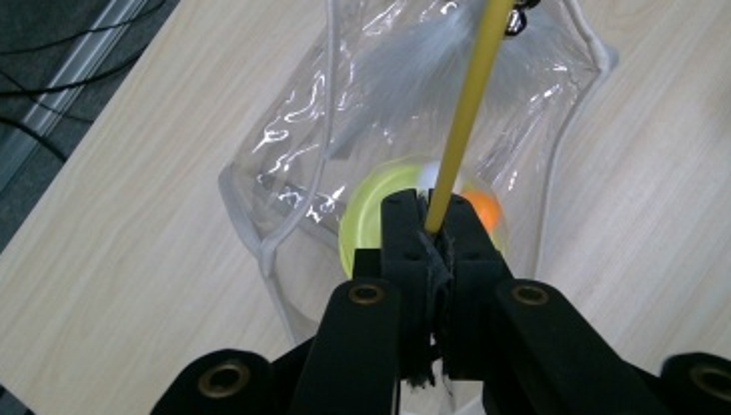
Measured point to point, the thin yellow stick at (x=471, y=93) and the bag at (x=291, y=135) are 31.8cm apart.
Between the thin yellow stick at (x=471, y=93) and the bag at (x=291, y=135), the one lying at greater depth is the bag.
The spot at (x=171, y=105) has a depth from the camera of 40.4cm.
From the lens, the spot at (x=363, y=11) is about 38.3cm away.
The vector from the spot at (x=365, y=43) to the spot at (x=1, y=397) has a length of 127.3cm.
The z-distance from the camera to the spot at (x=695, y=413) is 5.2cm.
